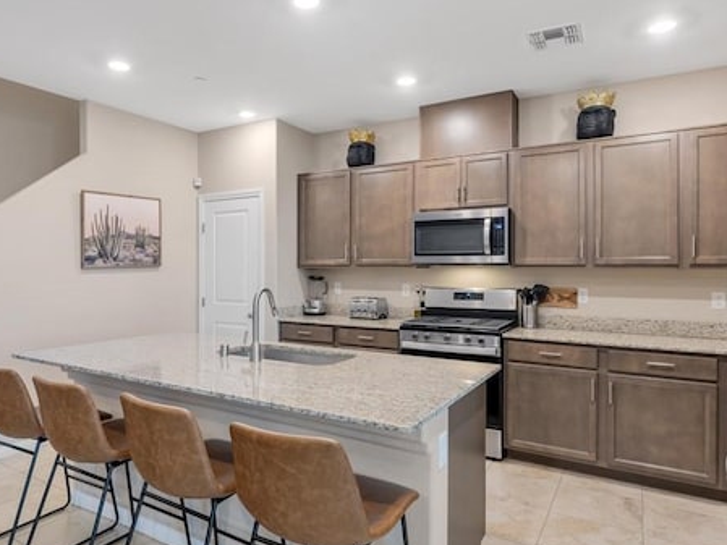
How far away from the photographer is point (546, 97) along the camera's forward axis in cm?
424

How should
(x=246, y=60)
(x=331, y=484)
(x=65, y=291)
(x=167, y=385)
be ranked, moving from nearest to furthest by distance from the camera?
1. (x=331, y=484)
2. (x=167, y=385)
3. (x=246, y=60)
4. (x=65, y=291)

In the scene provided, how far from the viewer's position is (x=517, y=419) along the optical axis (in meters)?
3.72

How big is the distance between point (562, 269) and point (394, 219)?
1404mm

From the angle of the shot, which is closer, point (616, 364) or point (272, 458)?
point (272, 458)

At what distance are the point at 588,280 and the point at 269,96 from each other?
288 cm

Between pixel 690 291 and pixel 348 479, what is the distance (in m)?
3.30

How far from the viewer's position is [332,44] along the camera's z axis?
3133 mm

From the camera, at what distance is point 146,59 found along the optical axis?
3.25 metres

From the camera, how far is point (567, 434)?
358 centimetres

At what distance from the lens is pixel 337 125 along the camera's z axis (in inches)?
196

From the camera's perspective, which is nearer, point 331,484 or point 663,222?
point 331,484

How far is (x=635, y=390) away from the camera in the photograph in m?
3.39

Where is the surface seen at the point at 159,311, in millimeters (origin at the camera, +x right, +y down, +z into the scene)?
(-1965, 372, 4749)

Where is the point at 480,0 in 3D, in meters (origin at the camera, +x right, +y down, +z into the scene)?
(0.59, -1.41, 2.69)

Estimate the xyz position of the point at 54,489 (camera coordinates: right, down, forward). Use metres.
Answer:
(-1.94, 1.36, 3.05)

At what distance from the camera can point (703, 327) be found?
3.76m

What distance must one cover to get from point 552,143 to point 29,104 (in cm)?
457

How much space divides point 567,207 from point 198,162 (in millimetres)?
3473

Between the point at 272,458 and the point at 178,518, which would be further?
the point at 178,518

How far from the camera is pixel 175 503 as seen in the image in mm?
2337

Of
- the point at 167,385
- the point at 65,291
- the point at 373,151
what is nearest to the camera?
the point at 167,385

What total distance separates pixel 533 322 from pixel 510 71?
1.89 m
